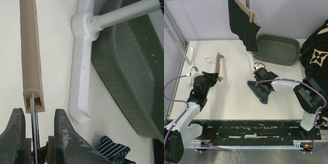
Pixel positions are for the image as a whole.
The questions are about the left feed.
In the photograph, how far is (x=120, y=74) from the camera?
0.502 meters

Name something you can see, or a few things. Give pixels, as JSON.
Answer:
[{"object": "wooden hanger", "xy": [30, 52]}]

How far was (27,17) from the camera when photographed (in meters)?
0.167

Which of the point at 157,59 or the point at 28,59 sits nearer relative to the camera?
the point at 28,59

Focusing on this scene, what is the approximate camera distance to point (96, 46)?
50.0cm

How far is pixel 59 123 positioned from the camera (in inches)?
4.70

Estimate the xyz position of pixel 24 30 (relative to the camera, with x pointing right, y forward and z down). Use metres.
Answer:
(-0.037, 0.162, -0.033)

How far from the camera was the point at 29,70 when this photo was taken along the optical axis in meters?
0.146

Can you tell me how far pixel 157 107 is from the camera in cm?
73.9

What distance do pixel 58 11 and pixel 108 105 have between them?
0.222 meters

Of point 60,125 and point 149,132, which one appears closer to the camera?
point 60,125

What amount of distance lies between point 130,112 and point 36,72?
469 mm

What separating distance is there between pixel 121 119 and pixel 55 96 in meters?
0.237

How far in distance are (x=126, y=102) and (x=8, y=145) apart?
489mm

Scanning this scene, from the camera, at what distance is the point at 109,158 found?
489 millimetres

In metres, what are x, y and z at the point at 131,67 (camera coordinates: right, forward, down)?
(0.122, 0.687, -0.037)

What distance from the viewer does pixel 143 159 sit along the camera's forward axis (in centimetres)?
67.3

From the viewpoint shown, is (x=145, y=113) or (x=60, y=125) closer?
(x=60, y=125)
